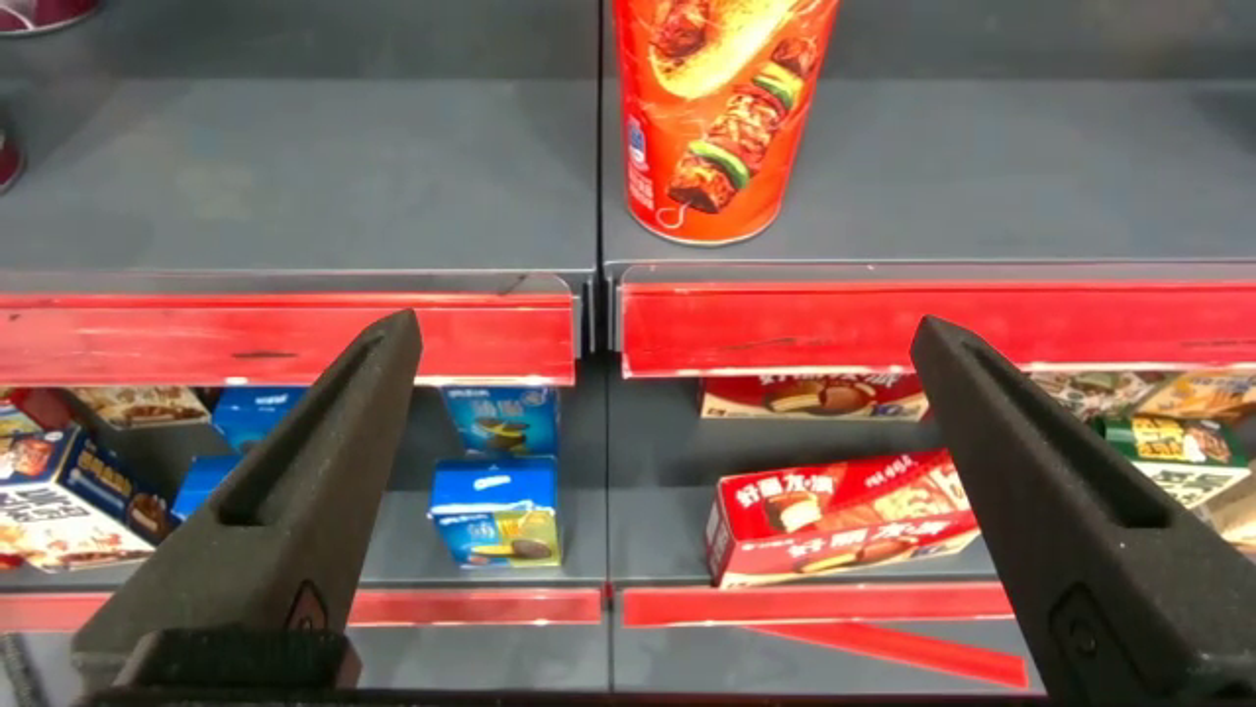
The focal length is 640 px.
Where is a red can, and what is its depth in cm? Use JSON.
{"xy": [717, 108], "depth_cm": 21.2}
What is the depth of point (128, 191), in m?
0.295
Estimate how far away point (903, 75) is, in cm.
32.5
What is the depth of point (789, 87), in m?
0.212
